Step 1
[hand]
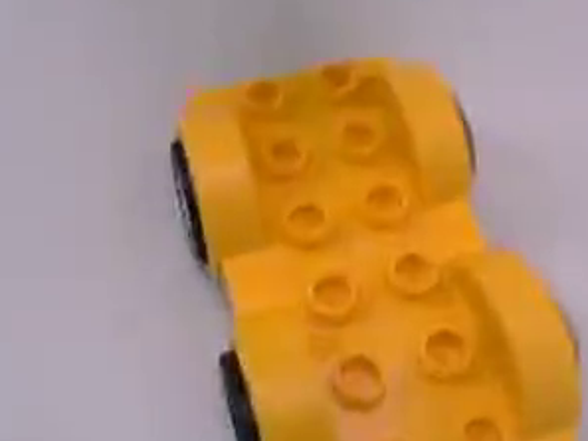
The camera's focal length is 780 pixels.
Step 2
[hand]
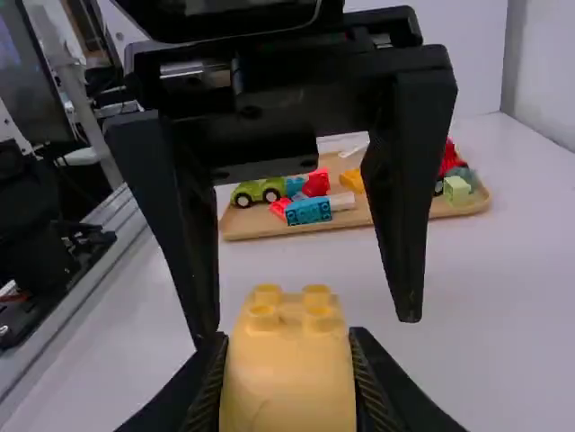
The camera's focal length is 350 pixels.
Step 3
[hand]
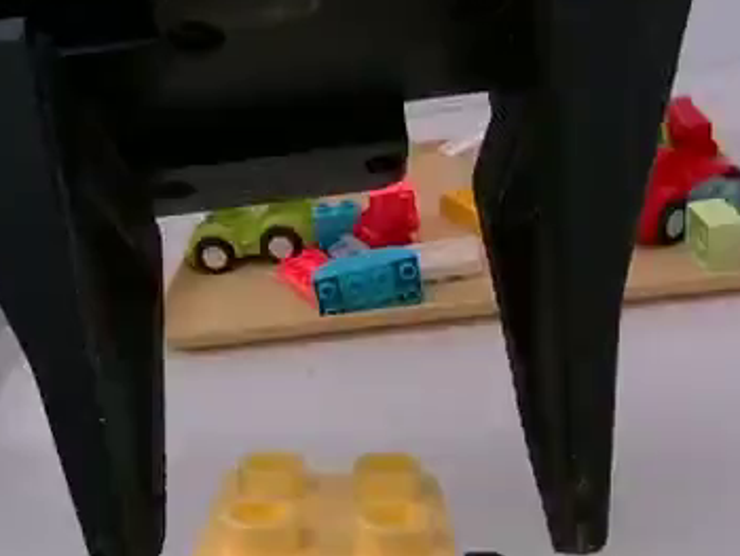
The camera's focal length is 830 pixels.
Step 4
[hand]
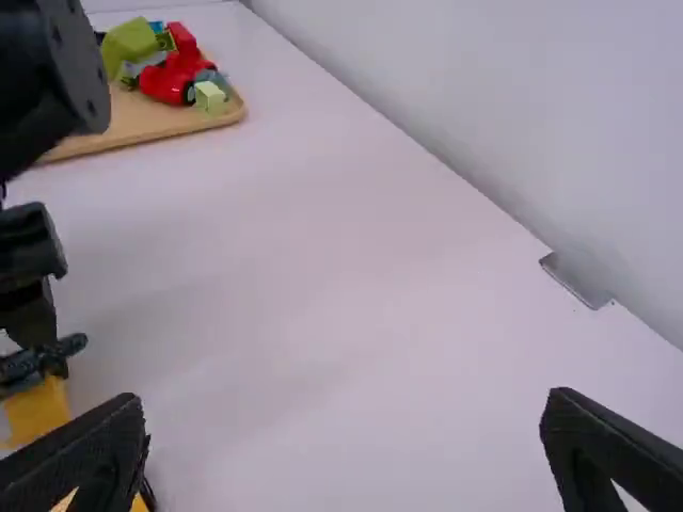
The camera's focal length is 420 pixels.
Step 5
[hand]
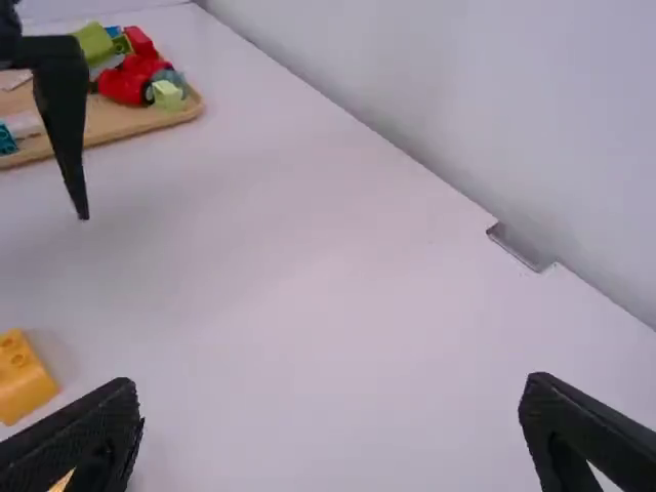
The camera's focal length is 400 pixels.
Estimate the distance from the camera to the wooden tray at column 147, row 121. approximately 462 mm
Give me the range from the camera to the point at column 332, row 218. approximately 395 mm
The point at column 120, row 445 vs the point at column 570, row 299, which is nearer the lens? the point at column 120, row 445
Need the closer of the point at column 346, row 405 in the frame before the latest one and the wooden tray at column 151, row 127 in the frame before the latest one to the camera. the point at column 346, row 405 in the frame before the latest one
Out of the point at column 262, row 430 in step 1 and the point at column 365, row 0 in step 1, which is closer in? the point at column 262, row 430 in step 1
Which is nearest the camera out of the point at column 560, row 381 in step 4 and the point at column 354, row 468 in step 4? the point at column 354, row 468 in step 4
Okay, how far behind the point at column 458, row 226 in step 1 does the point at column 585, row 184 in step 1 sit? approximately 32 mm
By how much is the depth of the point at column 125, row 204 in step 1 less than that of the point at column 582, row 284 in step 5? 189 mm
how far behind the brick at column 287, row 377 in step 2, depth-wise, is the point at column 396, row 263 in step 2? approximately 39 mm
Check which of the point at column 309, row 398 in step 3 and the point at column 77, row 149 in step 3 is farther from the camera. the point at column 309, row 398 in step 3
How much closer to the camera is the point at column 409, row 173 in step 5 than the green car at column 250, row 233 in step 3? 115 mm
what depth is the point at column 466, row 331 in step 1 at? approximately 138 mm
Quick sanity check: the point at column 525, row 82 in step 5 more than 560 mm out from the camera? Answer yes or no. no
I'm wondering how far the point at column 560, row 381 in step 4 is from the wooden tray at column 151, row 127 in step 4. approximately 468 mm
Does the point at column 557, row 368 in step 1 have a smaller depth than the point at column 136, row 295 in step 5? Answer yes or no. yes
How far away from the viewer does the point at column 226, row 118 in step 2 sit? approximately 128 mm
